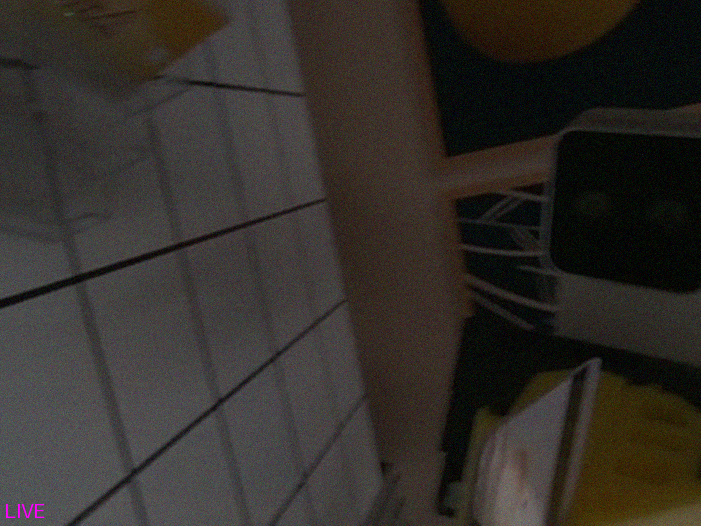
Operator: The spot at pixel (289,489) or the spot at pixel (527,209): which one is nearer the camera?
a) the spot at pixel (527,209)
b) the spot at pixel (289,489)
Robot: b) the spot at pixel (289,489)
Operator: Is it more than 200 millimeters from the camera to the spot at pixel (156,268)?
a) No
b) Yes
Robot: b) Yes
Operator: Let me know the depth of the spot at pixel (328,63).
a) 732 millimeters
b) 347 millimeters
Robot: a) 732 millimeters
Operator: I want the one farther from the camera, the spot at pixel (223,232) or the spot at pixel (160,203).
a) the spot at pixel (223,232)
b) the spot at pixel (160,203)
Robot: a) the spot at pixel (223,232)
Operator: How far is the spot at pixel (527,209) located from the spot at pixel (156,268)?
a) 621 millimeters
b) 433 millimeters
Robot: b) 433 millimeters
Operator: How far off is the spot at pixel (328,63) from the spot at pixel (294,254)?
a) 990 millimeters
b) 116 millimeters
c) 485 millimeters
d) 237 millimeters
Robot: d) 237 millimeters
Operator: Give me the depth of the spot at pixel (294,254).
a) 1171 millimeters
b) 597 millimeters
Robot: b) 597 millimeters
